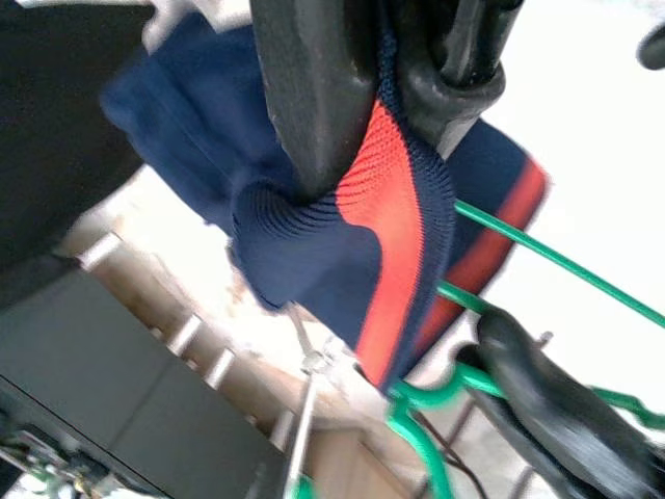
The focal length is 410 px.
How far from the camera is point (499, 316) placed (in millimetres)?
151

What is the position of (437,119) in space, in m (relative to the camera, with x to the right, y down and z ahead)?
(0.015, -0.019, 0.059)

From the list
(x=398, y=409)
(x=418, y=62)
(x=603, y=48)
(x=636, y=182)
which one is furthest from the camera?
(x=636, y=182)

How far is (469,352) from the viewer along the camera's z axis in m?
0.160

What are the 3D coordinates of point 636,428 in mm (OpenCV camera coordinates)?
(108, 61, 145)

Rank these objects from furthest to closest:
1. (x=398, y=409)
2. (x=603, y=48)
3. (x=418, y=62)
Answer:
1. (x=603, y=48)
2. (x=398, y=409)
3. (x=418, y=62)

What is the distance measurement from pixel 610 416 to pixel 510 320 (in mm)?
46

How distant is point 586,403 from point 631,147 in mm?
863

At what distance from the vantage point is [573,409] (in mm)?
141

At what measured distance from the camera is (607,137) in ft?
2.627

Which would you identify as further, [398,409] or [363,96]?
[398,409]

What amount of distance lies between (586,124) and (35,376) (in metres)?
1.343

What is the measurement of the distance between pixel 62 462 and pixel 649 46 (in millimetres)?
1618

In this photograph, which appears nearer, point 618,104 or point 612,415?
point 612,415

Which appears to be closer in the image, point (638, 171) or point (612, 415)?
point (612, 415)

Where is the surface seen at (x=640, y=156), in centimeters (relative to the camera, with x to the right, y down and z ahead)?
(60.8, -19.4, 80.5)

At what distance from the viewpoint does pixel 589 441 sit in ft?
0.456

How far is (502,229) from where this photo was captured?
0.577 ft

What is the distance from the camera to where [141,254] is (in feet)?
4.500

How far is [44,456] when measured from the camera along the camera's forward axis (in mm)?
1160

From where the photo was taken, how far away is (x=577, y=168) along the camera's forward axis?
852 millimetres

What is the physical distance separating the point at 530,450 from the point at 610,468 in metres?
0.027

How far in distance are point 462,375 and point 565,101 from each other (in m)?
0.822
